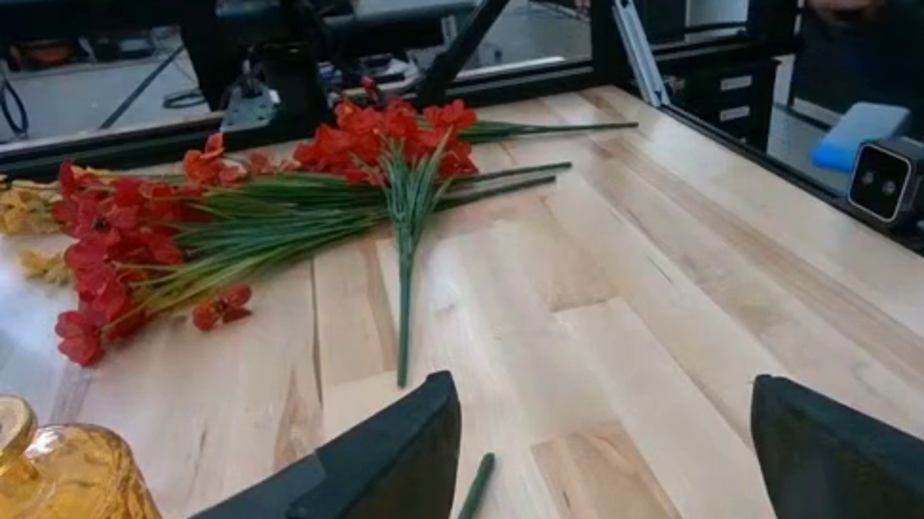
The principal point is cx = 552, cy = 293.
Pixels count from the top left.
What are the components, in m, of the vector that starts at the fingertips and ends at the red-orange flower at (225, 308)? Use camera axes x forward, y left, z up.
(0.264, 0.210, 0.009)

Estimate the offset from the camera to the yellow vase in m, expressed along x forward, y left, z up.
(0.161, 0.138, -0.049)

